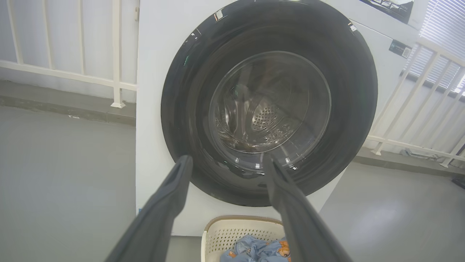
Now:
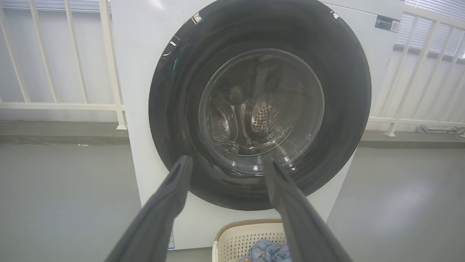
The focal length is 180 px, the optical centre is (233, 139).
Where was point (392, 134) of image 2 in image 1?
[378, 152]
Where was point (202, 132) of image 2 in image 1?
[209, 123]
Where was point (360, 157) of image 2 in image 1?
[346, 170]
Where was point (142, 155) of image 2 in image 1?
[146, 136]
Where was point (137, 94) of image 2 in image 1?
[152, 74]
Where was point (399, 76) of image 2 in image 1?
[394, 99]
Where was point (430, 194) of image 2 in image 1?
[405, 213]
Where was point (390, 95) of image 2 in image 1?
[382, 116]
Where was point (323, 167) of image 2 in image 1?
[318, 174]
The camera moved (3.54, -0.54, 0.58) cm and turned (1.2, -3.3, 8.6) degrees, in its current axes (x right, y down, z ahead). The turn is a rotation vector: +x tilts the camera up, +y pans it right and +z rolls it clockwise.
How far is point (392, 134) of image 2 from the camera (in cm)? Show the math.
In image 1: (378, 152)
Lens distortion: small
Without the rotation = (378, 152) rotated by (-1.2, 3.3, -8.6) degrees = (397, 133)
Disparity in x = 397 - 392 = 5 px, too small to triangulate
Depth by eye ≈ 155.8 cm
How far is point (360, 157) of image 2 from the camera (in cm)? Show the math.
In image 1: (346, 170)
Lens distortion: small
Without the rotation = (346, 170) rotated by (-1.2, 3.3, -8.6) degrees = (365, 156)
Disparity in x = 365 - 360 = 5 px, too small to triangulate
Depth by eye ≈ 130.5 cm
